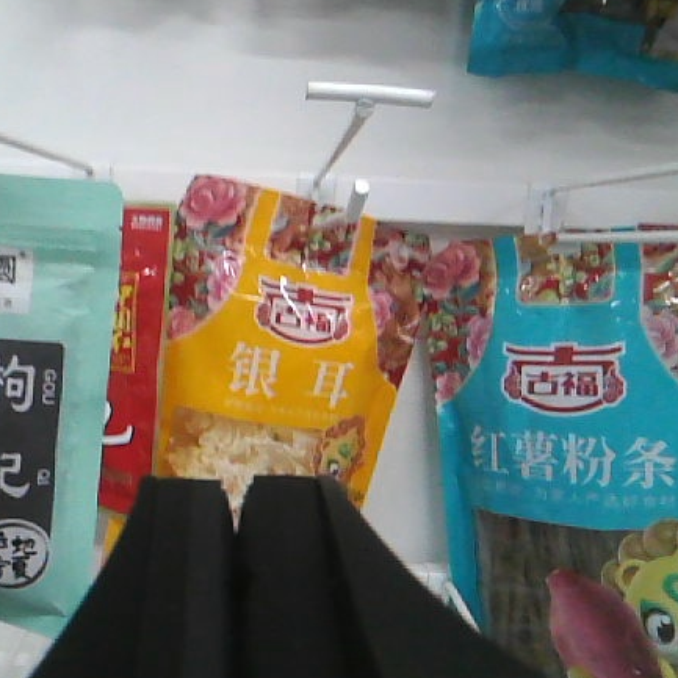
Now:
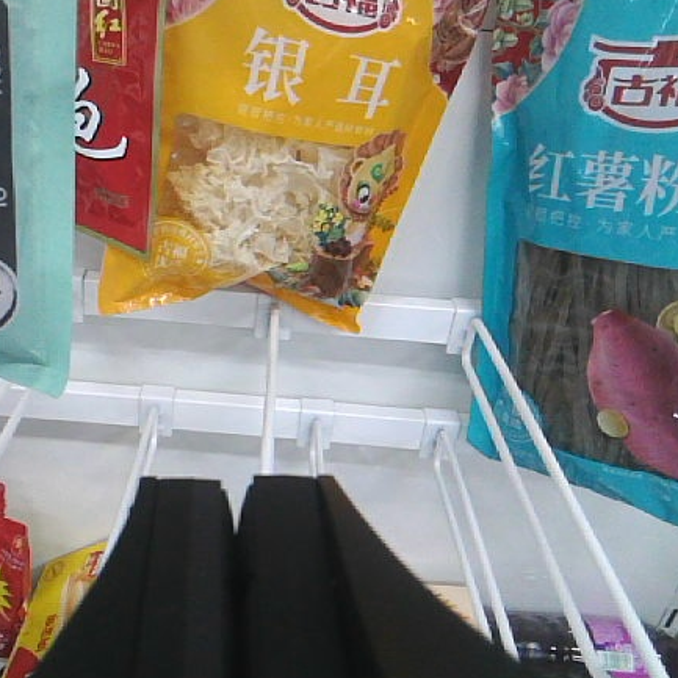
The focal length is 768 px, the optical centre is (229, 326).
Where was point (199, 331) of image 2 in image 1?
hidden
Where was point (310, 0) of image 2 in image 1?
[278, 322]
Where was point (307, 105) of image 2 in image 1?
[281, 398]
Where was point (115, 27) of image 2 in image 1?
[126, 344]
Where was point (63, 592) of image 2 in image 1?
out of view
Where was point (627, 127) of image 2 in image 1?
[543, 412]
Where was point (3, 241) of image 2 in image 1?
[43, 511]
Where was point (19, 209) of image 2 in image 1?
[57, 485]
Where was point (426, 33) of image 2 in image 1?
[372, 343]
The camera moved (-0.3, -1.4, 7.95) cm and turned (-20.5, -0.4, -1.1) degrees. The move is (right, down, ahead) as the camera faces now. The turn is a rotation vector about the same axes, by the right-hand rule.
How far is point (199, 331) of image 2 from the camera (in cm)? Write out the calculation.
Same point in image 1: hidden, so can't triangulate
Estimated depth ≈ 57.7 cm
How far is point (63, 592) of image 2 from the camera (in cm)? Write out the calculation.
Same point in image 1: out of view, so can't triangulate
Estimated depth ≈ 66.3 cm
